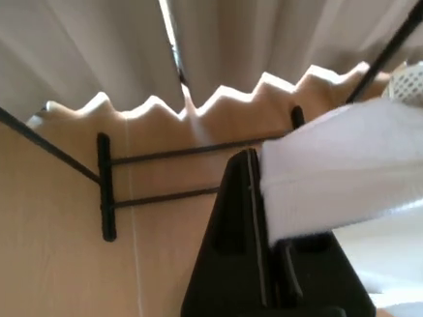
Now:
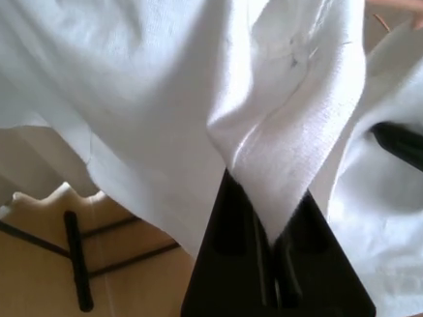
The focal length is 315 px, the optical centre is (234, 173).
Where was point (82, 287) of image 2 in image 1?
[108, 216]
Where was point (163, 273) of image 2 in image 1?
[193, 217]
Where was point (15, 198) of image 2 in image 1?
[49, 107]
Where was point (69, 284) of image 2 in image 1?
[95, 209]
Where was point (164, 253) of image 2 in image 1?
[198, 196]
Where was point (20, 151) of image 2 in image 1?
[59, 51]
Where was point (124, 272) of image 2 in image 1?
[153, 208]
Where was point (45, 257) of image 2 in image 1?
[74, 177]
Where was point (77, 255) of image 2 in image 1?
[107, 182]
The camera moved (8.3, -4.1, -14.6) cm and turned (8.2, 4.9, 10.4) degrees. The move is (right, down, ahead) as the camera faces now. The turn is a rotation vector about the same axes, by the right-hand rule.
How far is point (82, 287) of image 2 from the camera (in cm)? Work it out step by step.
In image 1: (108, 216)
Lens distortion: small
Without the rotation = (108, 216) rotated by (-8.2, -4.9, -10.4) degrees = (85, 292)
Disparity in y = 292 - 287 = 5 px, too small to triangulate
Depth by eye ≈ 116.4 cm
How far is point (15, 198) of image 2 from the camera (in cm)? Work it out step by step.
In image 1: (49, 107)
Lens distortion: small
Without the rotation = (49, 107) rotated by (-8.2, -4.9, -10.4) degrees = (8, 189)
Disparity in y = 189 - 198 = -9 px, too small to triangulate
Depth by eye ≈ 130.3 cm
